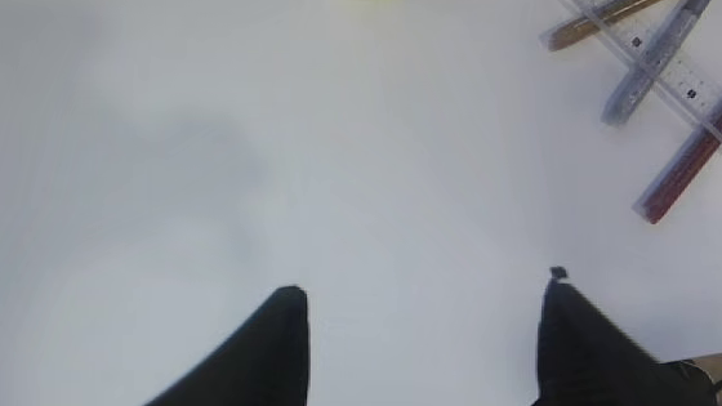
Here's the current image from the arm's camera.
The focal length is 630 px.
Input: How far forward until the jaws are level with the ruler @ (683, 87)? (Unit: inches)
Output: Approx. 13.0 inches.
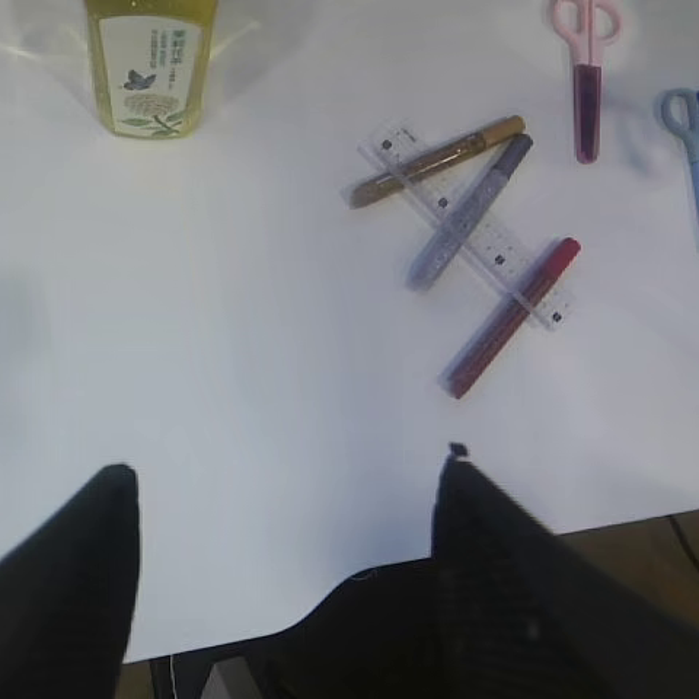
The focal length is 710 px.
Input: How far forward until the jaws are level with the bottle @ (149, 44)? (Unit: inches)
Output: Approx. 9.5 inches.
